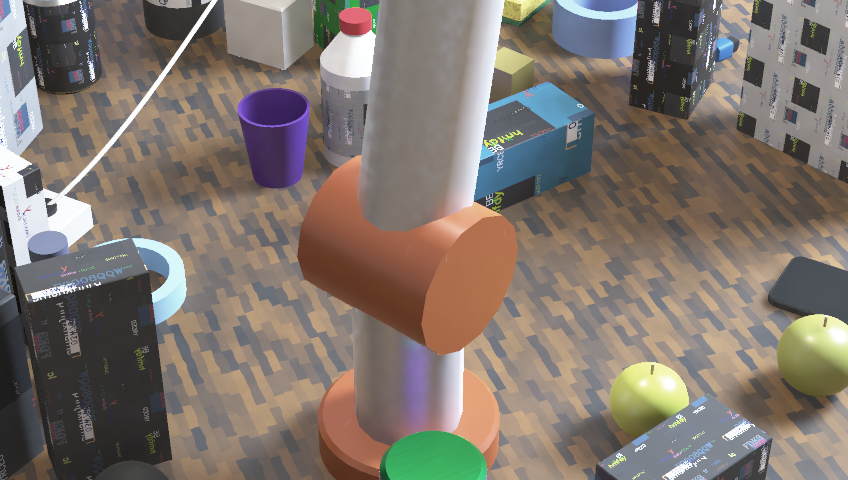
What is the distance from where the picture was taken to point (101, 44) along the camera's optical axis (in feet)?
5.93

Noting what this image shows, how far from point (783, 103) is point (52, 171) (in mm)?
711

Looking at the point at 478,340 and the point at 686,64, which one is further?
the point at 686,64

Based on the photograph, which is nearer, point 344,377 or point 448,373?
point 448,373

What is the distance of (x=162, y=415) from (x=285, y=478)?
0.349 feet

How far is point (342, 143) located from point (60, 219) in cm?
27.8

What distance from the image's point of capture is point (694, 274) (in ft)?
4.89

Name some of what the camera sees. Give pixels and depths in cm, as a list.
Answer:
- bottle (346,86): 156.2 cm

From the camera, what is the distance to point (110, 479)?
1.20 m

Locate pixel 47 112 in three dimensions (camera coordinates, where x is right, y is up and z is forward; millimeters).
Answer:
(-384, 130, 1700)

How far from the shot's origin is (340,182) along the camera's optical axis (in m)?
1.19

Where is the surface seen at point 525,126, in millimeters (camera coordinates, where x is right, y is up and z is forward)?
(95, 106, 1556)

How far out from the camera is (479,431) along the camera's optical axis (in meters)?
1.28

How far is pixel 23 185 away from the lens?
4.336 feet

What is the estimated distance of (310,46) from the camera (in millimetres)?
1797

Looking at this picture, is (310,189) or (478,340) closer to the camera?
(478,340)

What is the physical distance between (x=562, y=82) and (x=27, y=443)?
2.362 feet

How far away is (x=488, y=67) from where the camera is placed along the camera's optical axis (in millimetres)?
1111
